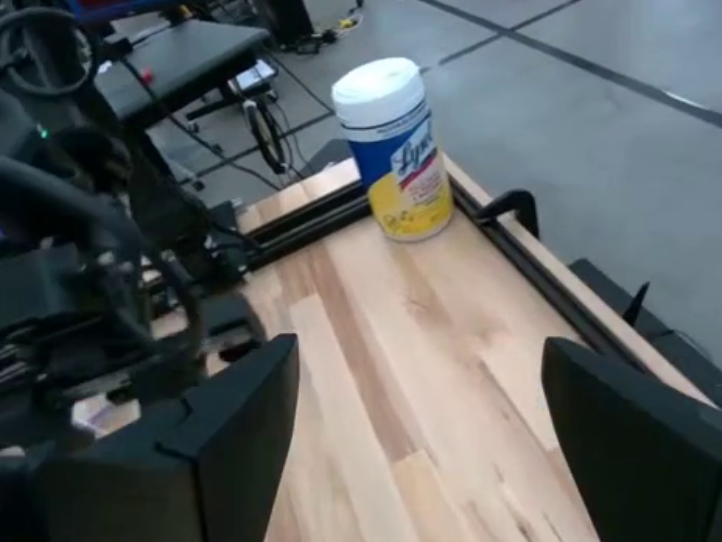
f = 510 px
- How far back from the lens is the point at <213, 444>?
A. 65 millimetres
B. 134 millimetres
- A.
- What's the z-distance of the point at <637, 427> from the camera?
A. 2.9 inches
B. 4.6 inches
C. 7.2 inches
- A.
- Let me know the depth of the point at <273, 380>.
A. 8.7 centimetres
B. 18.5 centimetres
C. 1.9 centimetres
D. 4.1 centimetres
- A.
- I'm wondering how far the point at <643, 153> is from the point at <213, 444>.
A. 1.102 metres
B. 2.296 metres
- B.
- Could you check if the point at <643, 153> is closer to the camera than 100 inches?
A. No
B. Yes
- B.
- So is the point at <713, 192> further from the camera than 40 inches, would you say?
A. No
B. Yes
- B.
